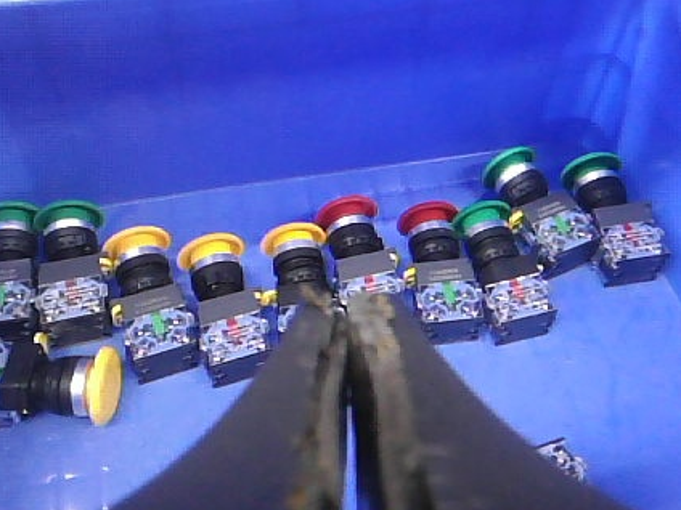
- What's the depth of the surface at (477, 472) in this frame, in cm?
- roughly 7.0 cm
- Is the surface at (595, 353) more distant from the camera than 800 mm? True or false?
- false
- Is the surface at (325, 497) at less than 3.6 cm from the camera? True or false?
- false
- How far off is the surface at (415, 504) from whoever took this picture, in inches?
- roughly 2.8 in
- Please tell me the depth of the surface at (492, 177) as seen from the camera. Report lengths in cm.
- roughly 49.0 cm
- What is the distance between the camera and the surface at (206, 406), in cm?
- roughly 42.2 cm
